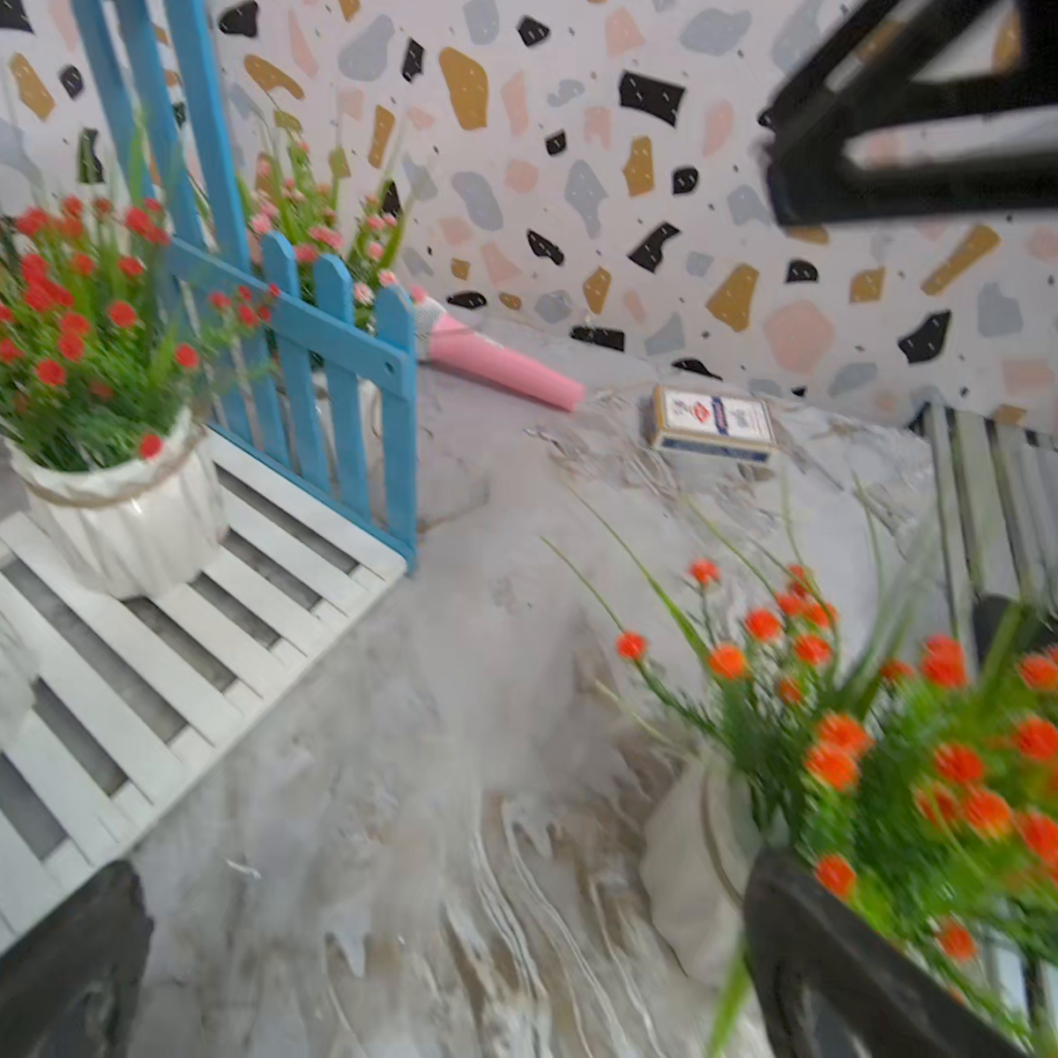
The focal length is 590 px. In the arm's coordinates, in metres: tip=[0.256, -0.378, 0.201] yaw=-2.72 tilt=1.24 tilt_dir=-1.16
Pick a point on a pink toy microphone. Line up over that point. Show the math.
Pink toy microphone: pixel (451, 343)
Spot straight below the gripper: (429, 1043)
Gap right in the picture ≈ 0.008 m
Gap up in the picture ≈ 0.422 m
Picture right, in the arm's axes = (cos(yaw), sin(yaw)) = (cos(-2.72), sin(-2.72)) = (-0.912, -0.409)
Picture up, in the arm's axes = (-sin(yaw), cos(yaw)) = (0.409, -0.912)
Move = gap right × picture right + gap up × picture up = 0.008 × (-0.912, -0.409) + 0.422 × (0.409, -0.912) = (0.165, -0.388) m
Target = tip + move = (0.256, -0.378) + (0.165, -0.388) = (0.421, -0.766) m
Length of the move = √(0.165² + (-0.388)²) = 0.422 m
Lined up to begin with (within 0.02 m)? 0.422 ≥ 0.02, so no
